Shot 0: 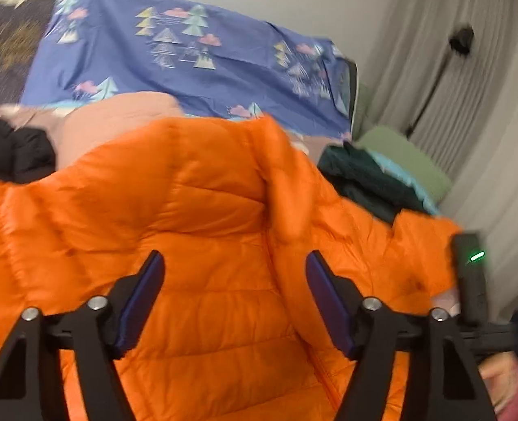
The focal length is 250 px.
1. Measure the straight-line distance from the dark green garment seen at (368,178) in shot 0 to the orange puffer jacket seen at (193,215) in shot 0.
46.6 cm
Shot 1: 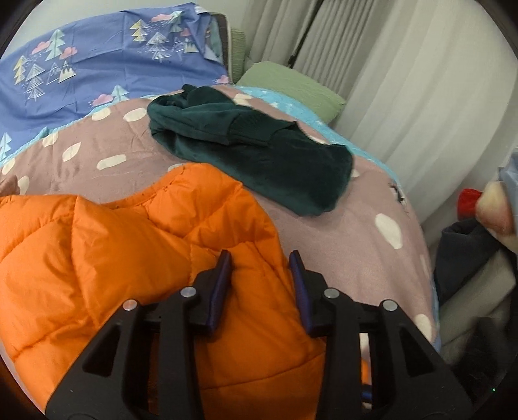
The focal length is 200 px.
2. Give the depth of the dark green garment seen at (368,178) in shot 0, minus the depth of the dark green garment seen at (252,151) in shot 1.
23.8 cm
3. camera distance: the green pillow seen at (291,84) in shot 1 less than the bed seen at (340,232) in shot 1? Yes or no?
no
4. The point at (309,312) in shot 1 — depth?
7.1 cm
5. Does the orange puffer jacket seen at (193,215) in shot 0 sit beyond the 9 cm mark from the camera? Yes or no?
yes
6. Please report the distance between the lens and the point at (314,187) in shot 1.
27.4 cm
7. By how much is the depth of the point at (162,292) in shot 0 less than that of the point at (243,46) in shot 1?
72.8 cm
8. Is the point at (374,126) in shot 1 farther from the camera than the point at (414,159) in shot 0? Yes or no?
no
